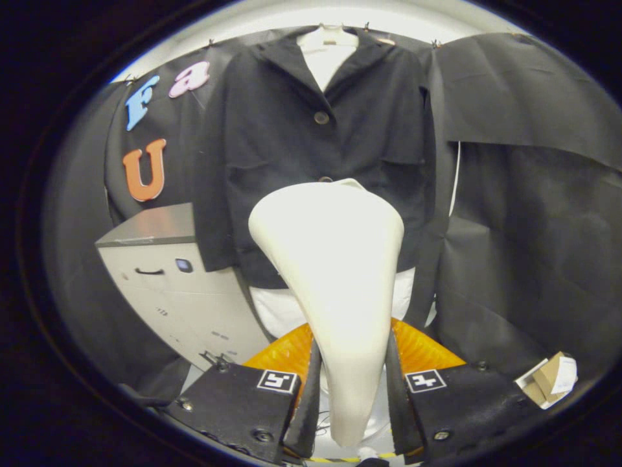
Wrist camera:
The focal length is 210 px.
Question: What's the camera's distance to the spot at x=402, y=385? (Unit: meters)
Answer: It's 0.056 meters away.

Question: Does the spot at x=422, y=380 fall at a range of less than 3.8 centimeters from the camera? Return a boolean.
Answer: False

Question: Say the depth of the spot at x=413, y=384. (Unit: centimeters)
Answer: Approximately 5.2 centimeters.

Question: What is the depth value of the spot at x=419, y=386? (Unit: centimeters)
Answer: About 5.0 centimeters from the camera.

